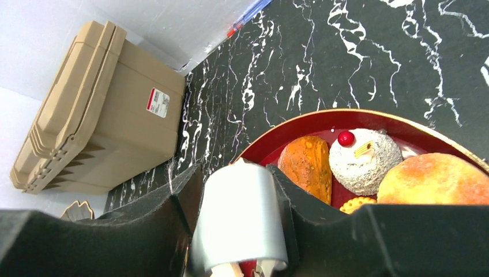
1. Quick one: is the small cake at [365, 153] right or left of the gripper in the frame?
right
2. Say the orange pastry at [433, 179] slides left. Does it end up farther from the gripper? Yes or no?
no
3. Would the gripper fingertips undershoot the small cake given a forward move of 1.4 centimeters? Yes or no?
yes
